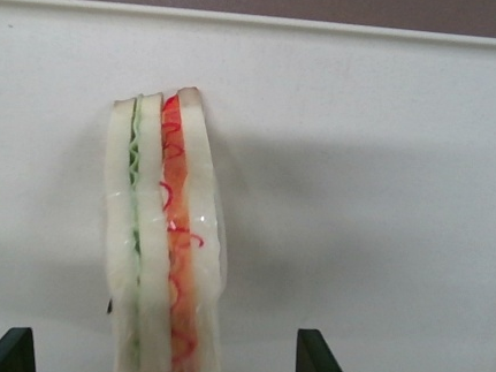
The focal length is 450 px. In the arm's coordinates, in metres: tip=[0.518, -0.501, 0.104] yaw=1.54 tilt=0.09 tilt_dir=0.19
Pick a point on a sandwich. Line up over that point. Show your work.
Sandwich: at (166, 257)
Spot straight below the gripper: (170, 320)
Error right in the picture ≈ -0.002 m
Error up in the picture ≈ 0.021 m
Picture right, in the arm's axes = (cos(yaw), sin(yaw)) = (cos(1.54), sin(1.54)) = (0.031, 1.000)
Picture up, in the arm's axes = (-sin(yaw), cos(yaw)) = (-1.000, 0.031)
Move = error right * picture right + error up * picture up = -0.002 * (0.031, 1.000) + 0.021 * (-1.000, 0.031) = (-0.021, -0.001) m
Target = tip + move = (0.518, -0.501) + (-0.021, -0.001) = (0.497, -0.502) m
Length of the move = sqrt((-0.021)^2 + (-0.001)^2) = 0.021 m
Lined up to begin with (within 0.02 m)? 0.021 >= 0.02, so no
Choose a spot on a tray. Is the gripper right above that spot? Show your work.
Tray: at (383, 199)
Spot straight below the gripper: (170, 320)
Error right in the picture ≈ 0.120 m
Error up in the picture ≈ 0.022 m
Picture right, in the arm's axes = (cos(yaw), sin(yaw)) = (cos(1.54), sin(1.54)) = (0.031, 1.000)
Picture up, in the arm's axes = (-sin(yaw), cos(yaw)) = (-1.000, 0.031)
Move = error right * picture right + error up * picture up = 0.120 * (0.031, 1.000) + 0.022 * (-1.000, 0.031) = (-0.018, 0.121) m
Target = tip + move = (0.518, -0.501) + (-0.018, 0.121) = (0.500, -0.380) m
Length of the move = sqrt((-0.018)^2 + 0.121^2) = 0.122 m
Lined up (within 0.02 m)? 0.122 >= 0.02, so no
